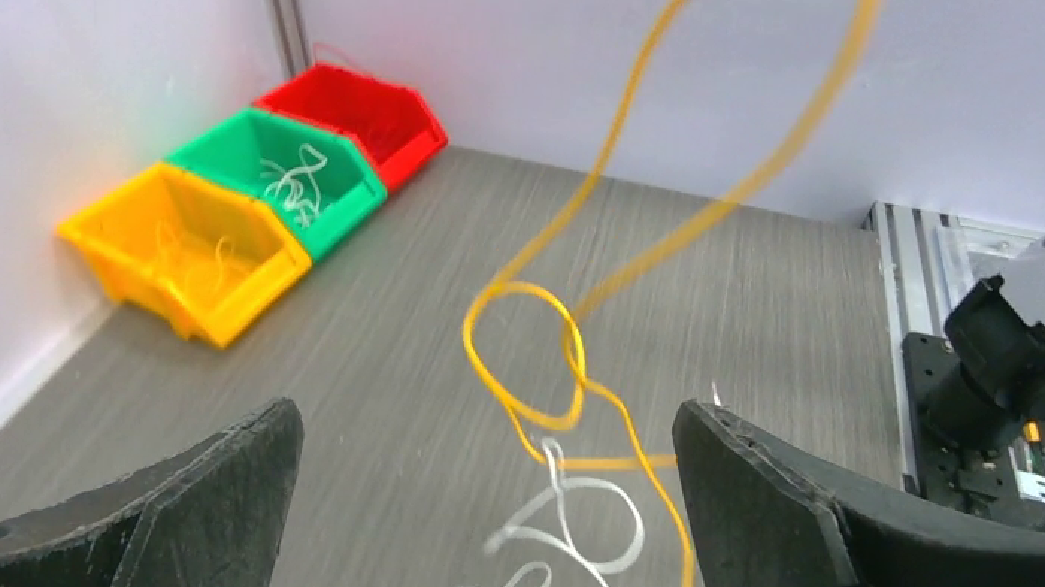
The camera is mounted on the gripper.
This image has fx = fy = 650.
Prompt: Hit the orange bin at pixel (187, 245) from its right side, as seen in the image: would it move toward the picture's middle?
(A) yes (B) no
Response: B

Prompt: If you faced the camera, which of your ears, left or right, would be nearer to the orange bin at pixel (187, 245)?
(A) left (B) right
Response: B

